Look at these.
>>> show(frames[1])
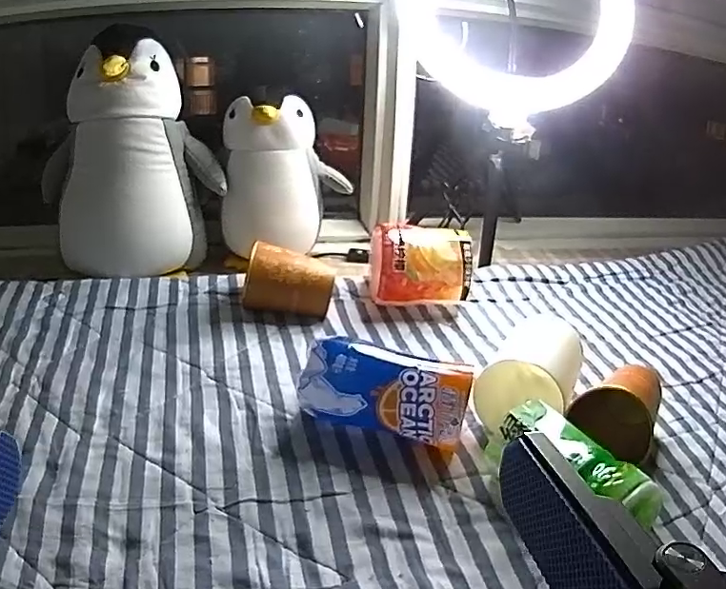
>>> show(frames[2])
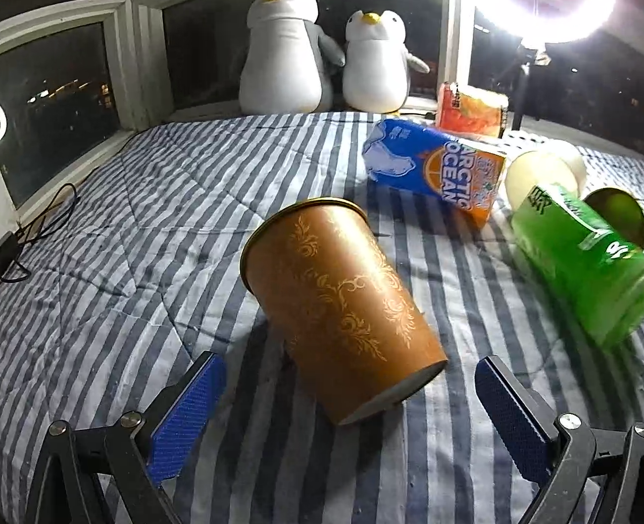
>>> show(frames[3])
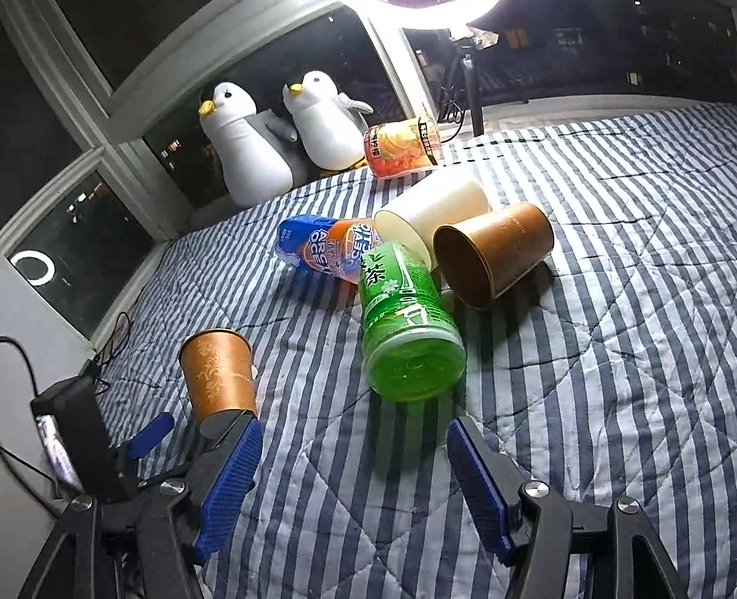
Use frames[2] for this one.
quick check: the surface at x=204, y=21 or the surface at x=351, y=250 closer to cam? surface at x=351, y=250
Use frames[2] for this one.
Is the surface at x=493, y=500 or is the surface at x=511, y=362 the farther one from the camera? surface at x=511, y=362
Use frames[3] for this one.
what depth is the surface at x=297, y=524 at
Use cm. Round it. 20
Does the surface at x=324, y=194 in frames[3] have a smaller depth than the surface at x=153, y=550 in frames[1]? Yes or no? No
